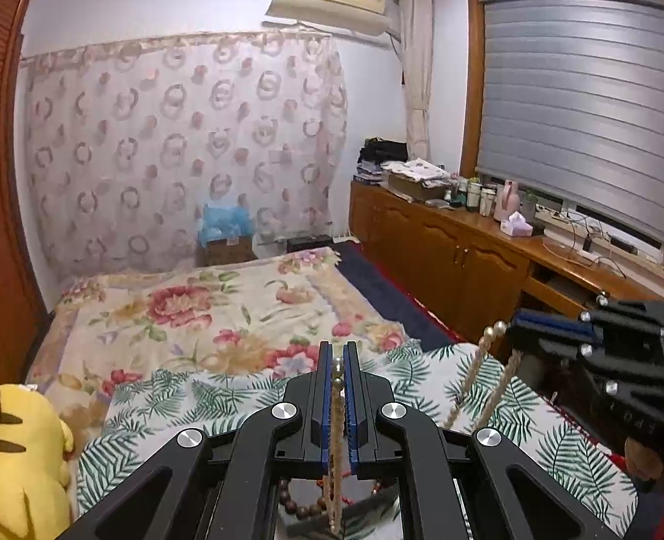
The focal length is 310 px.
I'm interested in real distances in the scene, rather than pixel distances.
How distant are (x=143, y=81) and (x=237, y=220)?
117.7 cm

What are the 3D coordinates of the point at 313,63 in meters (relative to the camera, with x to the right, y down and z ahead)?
(-0.138, -1.453, 1.785)

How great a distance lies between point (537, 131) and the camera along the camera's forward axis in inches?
53.17

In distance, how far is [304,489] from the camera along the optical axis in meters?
0.274

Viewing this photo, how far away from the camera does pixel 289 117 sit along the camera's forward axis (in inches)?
74.61

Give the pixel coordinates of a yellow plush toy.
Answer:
[17, 473]

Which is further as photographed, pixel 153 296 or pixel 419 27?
pixel 419 27

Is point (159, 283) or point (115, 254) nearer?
point (159, 283)

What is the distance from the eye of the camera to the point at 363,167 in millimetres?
2232

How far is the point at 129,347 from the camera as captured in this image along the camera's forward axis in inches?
32.24

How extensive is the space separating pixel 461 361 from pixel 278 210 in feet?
6.081

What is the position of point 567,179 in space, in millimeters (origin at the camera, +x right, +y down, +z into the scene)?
(1297, -509, 1260)

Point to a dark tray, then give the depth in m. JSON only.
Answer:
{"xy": [368, 498], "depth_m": 0.227}

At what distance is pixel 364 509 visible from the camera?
0.805ft

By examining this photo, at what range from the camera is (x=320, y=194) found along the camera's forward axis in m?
2.217

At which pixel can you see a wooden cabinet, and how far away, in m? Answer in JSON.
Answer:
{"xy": [462, 255], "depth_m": 1.496}

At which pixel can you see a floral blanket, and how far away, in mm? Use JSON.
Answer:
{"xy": [200, 320], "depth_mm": 1008}

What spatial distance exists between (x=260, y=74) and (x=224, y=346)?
173.5 cm

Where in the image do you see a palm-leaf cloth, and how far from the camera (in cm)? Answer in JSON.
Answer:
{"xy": [561, 454], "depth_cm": 28.6}

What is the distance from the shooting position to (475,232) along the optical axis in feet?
4.614

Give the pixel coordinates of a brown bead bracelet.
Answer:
(309,508)

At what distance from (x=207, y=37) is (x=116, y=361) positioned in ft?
6.240

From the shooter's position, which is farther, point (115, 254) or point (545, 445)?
point (115, 254)
